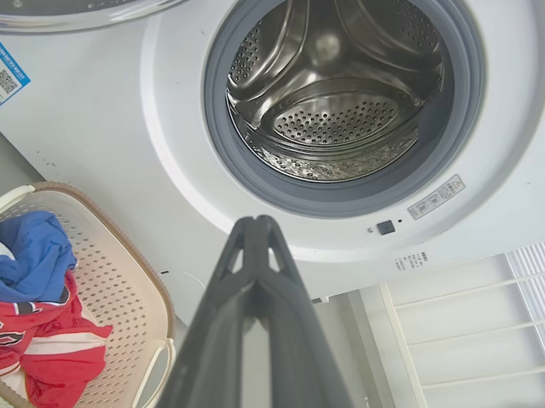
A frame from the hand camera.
<question>distance from camera to the point at column 128, row 278 (cm)? Return JSON.</question>
<answer>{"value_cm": 54}</answer>
<question>Tell me the distance between the camera and the point at column 467, row 244. In cm, please. Return JSON.</question>
<answer>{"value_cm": 51}</answer>
<question>What is the true 3D distance from the point at column 453, row 318 to the point at column 467, row 244 (cm)? Return JSON.</question>
<answer>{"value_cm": 146}</answer>
